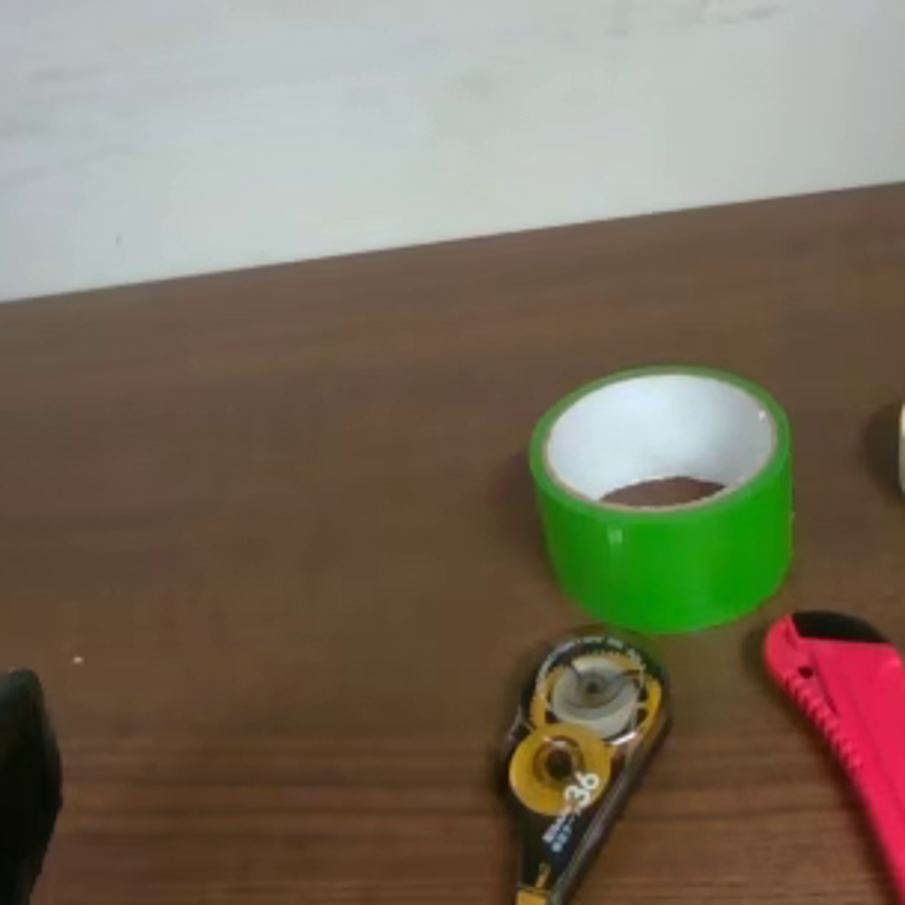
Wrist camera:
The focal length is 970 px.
Operator: In a coordinate system for this image where y increases upward, would the red box cutter get a higher y value than the green roll?
Robot: no
Operator: If the gripper ignored the item closer to the image's top edge, which of the red box cutter or the green roll would it pick?
Robot: the red box cutter
Operator: Does nudging the red box cutter toward the right edge of the picture mean closing in on the green roll sideways?
Robot: no
Operator: Reading this image like a line of Arabic text, which would you reach first, the green roll or the red box cutter?
Robot: the red box cutter
